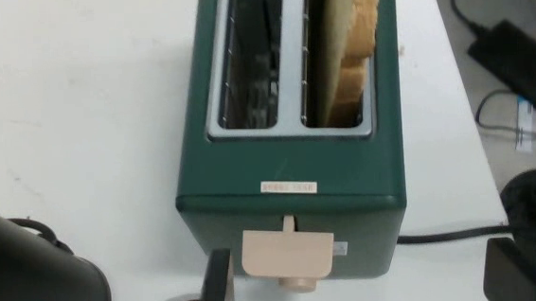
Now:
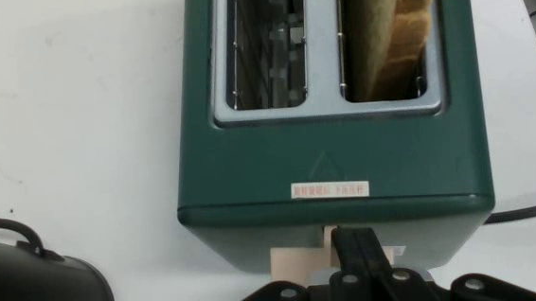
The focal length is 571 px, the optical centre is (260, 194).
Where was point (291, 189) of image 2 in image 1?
[260, 186]
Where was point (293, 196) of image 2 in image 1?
[262, 190]
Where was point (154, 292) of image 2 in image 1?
[145, 290]
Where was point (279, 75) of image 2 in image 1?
[260, 114]
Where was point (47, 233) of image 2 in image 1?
[58, 237]
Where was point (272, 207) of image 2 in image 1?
[246, 198]
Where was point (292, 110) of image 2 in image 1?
[266, 130]
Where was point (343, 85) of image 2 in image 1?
[304, 118]
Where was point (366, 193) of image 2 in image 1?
[315, 191]
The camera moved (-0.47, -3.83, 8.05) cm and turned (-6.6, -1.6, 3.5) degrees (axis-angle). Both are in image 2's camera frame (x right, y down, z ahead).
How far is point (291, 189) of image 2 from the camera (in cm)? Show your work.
Same point in image 1: (260, 186)
Lens distortion: small
Without the rotation = (260, 186) rotated by (6.6, 1.6, -3.5) degrees = (274, 119)
Disparity in y = 119 − 189 = -70 px
Pixels from centre = 119 − 194 = -75 px
Depth = (focal length × move down − pixels from centre × move ahead) / disparity = (571 × (-3.83) − (-75) × 8.05) / (-70) = (-2186.93 − (-603.75)) / (-70) = -1583.18 / (-70) = 22.6 cm
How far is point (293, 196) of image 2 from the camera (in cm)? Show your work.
Same point in image 1: (262, 190)
Lens distortion: small
Without the rotation = (262, 190) rotated by (6.6, 1.6, -3.5) degrees = (276, 123)
Disparity in y = 123 − 196 = -73 px
Pixels from centre = 123 − 194 = -71 px
Depth = (focal length × move down − pixels from centre × move ahead) / disparity = (571 × (-3.83) − (-71) × 8.05) / (-73) = (-2186.93 − (-571.55)) / (-73) = -1615.38 / (-73) = 22.1 cm
